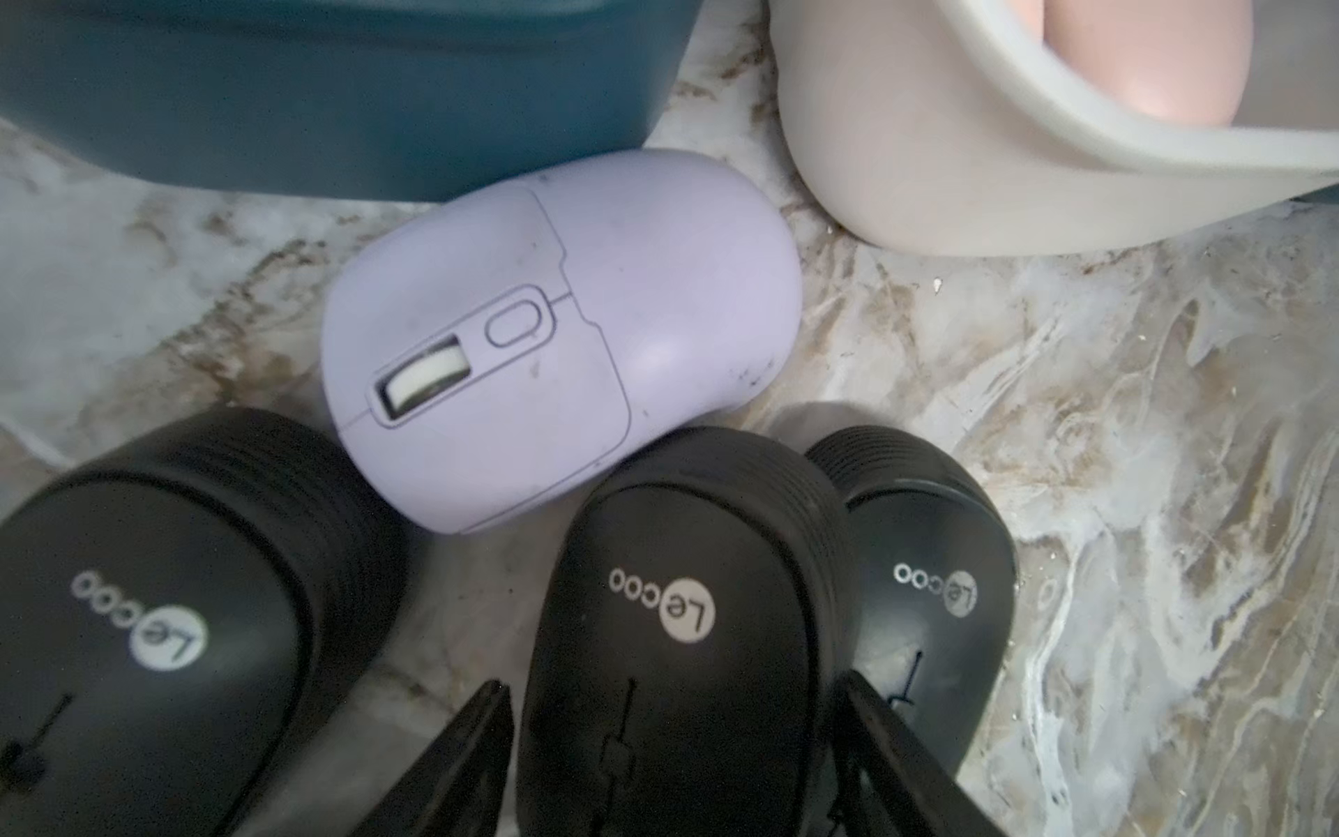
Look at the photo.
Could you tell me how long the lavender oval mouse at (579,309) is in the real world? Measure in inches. 4.0
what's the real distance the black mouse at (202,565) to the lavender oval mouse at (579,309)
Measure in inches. 2.8
